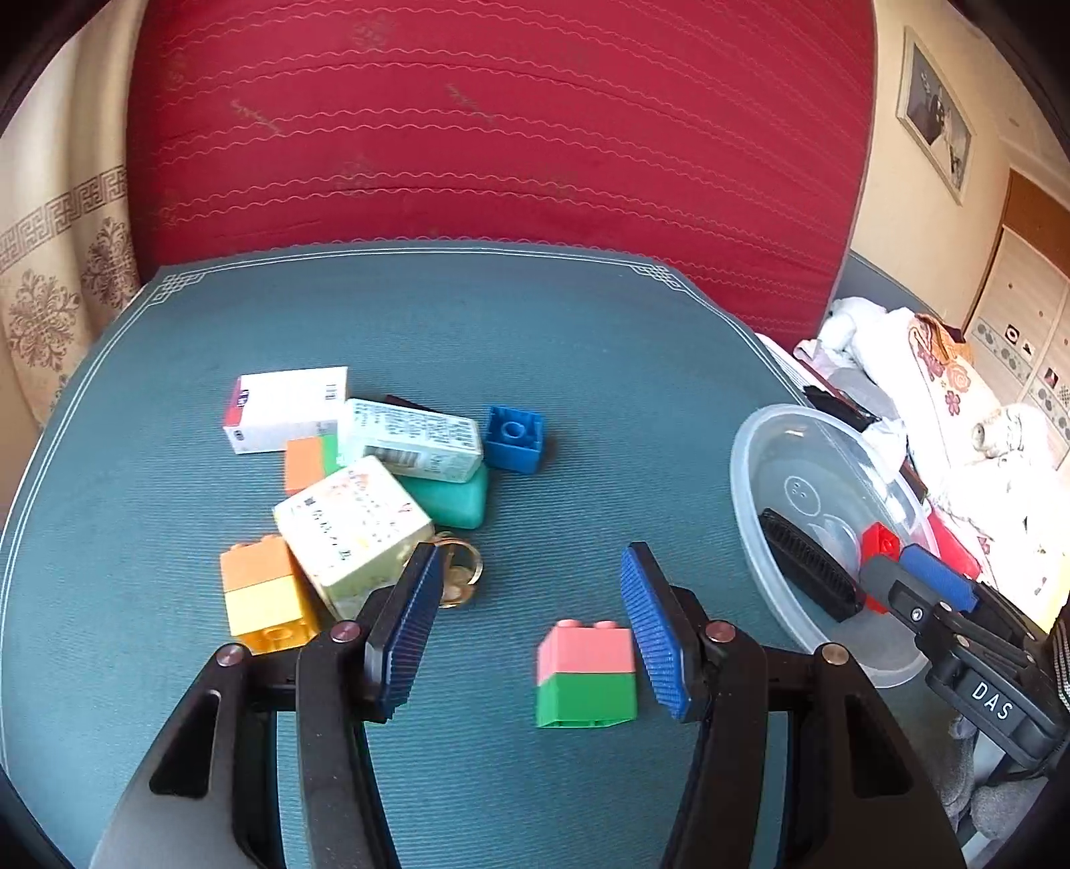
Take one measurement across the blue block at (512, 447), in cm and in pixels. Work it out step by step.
Real size ≈ 3.7 cm
Edge pixels: (508, 471), (520, 409)
Size in pixels = √((520 − 508)² + (471 − 409)²) = 63 px
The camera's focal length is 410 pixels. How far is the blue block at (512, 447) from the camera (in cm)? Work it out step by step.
Depth = focal length × real size ÷ size in pixels = 410 × 3.7 ÷ 63 = 24.1 cm
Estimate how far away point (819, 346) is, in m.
0.976
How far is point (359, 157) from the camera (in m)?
0.425
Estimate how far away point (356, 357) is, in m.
0.282
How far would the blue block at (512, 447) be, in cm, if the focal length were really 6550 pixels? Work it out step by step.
Depth = focal length × real size ÷ size in pixels = 6550 × 3.7 ÷ 63 = 384.7 cm
